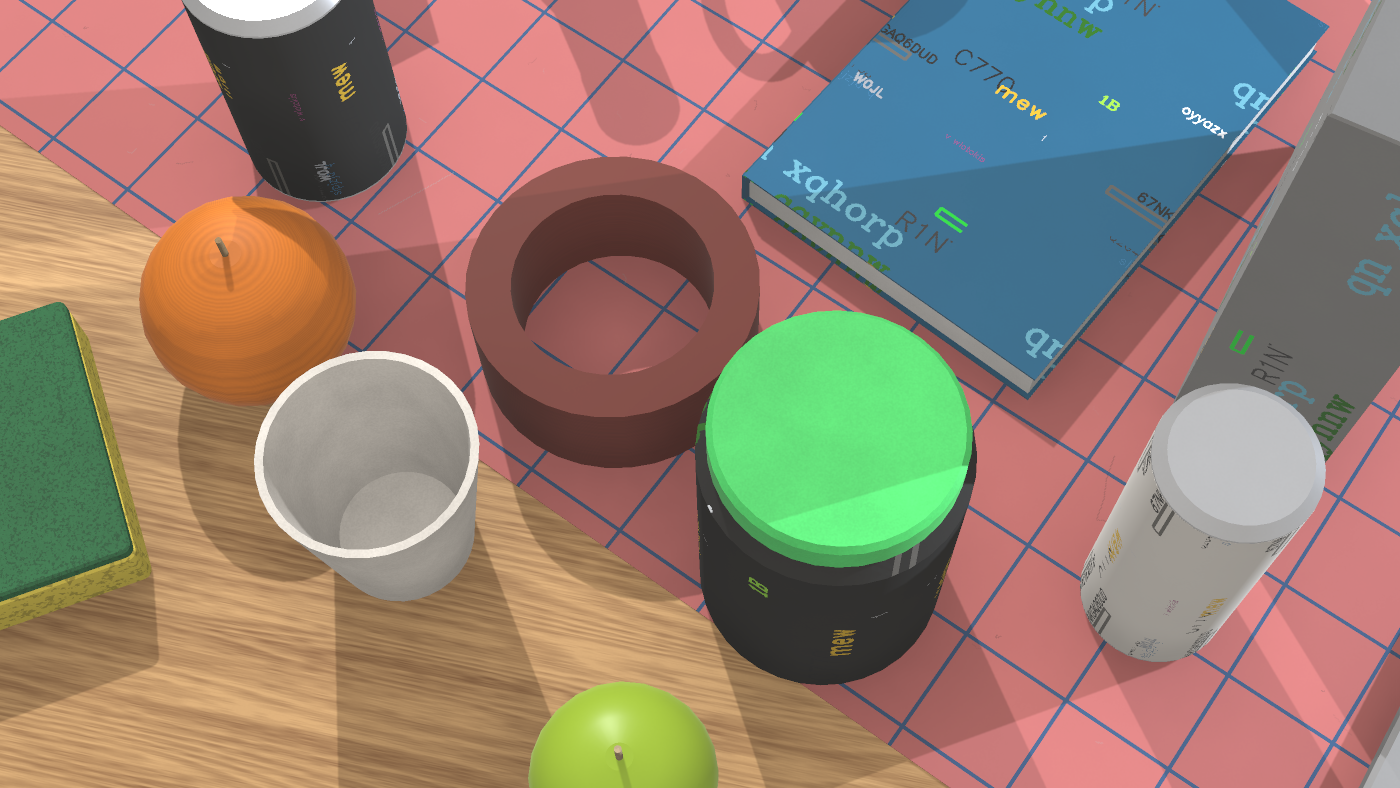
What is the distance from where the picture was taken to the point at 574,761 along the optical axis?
60.5cm

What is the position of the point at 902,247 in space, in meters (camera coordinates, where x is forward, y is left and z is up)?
(0.727, -0.080, 0.058)

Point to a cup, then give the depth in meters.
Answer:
[374,471], 0.701 meters

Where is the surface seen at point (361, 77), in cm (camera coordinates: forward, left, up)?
(70.1, 12.8, 12.0)

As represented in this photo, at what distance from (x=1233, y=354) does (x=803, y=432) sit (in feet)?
0.583

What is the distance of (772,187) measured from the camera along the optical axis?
0.739 meters

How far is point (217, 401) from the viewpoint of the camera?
0.697 m

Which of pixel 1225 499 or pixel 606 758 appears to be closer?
pixel 1225 499

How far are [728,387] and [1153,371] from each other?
0.227 meters

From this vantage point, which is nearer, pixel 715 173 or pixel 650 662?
pixel 650 662

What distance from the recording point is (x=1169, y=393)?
2.361ft

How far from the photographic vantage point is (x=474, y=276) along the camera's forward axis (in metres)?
0.691

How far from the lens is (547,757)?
61.3 centimetres

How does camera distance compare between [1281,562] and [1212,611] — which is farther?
[1281,562]

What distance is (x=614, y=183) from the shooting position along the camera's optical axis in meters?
0.707

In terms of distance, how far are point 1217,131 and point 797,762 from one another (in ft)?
1.007

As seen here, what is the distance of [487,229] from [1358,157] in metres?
0.318

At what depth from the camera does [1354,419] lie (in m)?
0.644

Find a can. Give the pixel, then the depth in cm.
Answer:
(1201, 520), 55.7 cm
